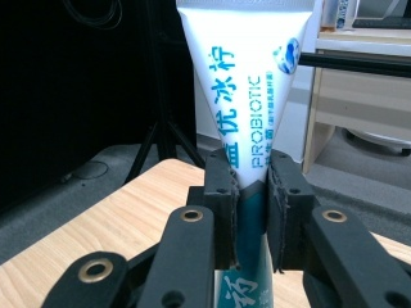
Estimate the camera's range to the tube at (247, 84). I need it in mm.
About 83 mm
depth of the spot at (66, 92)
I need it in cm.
About 133.8 cm
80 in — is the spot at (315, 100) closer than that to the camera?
Yes
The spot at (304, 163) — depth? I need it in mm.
About 1471 mm
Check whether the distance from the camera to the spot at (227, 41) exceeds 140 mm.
No
